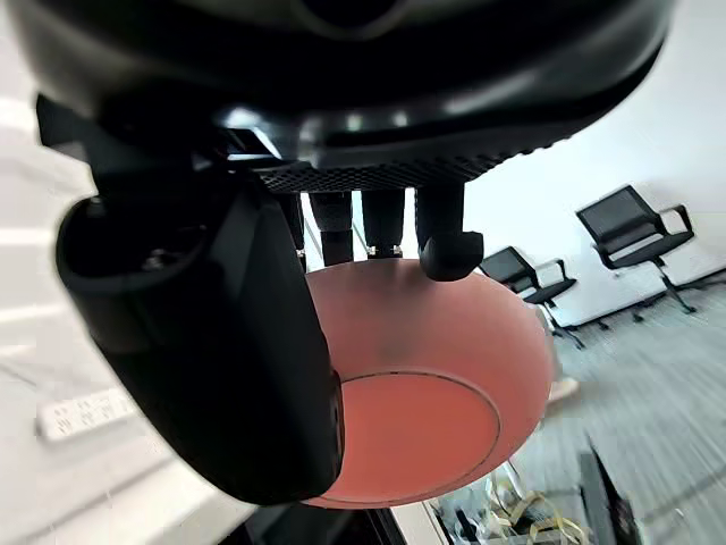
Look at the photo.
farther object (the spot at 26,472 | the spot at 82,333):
spot at 82,333
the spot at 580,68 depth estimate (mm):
48
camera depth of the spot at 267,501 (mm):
70
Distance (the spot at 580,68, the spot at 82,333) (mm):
1031
